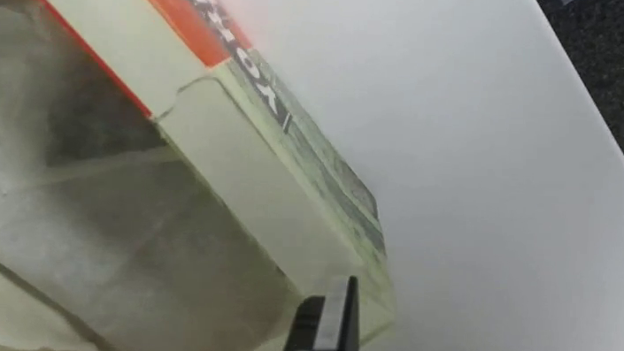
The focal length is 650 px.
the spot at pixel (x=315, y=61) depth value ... 12 inches.
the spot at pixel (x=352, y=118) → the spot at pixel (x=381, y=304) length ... 5 inches.
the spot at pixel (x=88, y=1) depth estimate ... 7 inches.
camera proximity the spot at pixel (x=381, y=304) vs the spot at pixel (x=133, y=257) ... The spot at pixel (x=381, y=304).
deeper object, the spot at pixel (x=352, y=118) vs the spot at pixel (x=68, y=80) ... The spot at pixel (x=352, y=118).
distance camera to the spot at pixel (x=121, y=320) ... 10 inches.
